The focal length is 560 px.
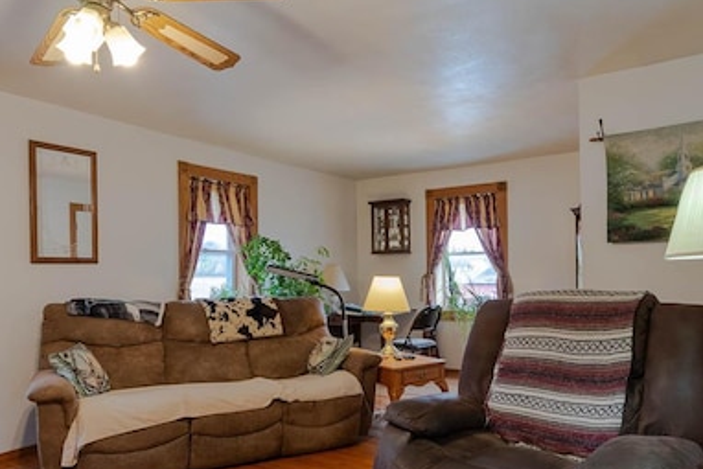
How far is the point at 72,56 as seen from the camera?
196 centimetres

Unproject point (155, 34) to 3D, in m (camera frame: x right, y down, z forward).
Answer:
(-0.73, -0.75, 2.14)

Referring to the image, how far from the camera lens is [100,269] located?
4197mm

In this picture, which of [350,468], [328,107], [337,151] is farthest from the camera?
[337,151]

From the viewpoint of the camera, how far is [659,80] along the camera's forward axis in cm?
329

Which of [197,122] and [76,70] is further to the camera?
[197,122]

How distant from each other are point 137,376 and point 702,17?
12.3 feet

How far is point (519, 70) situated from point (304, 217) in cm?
335

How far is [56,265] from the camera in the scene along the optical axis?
3909 mm

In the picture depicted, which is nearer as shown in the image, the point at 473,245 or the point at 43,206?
the point at 43,206

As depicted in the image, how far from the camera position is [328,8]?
8.40 ft

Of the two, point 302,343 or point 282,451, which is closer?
point 282,451

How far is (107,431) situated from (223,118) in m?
2.40

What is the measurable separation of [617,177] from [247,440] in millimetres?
2770

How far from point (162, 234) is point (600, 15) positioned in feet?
11.7

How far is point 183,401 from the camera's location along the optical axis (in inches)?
128

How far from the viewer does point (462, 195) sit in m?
6.40

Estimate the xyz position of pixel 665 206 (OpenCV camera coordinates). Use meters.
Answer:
(1.81, -0.15, 3.22)

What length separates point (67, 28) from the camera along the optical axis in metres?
1.92

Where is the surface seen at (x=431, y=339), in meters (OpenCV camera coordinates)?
(0.89, 1.17, 6.10)

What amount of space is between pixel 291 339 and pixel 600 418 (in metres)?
2.61

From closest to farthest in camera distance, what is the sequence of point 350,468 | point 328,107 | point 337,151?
point 350,468
point 328,107
point 337,151

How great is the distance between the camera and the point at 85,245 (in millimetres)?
4096
